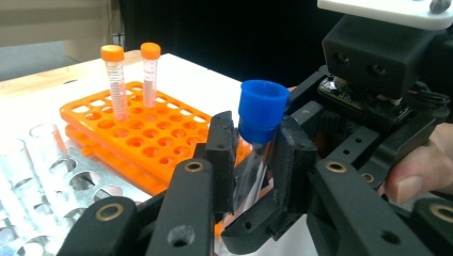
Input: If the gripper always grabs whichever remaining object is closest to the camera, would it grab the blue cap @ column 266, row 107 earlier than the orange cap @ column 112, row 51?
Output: yes
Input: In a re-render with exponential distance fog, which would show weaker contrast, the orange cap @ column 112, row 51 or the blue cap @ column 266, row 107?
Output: the orange cap
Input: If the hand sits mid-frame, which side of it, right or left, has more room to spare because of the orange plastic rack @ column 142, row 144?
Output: right
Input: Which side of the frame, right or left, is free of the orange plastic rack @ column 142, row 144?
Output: right
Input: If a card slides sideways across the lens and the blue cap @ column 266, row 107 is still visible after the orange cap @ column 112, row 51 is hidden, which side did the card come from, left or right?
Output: left
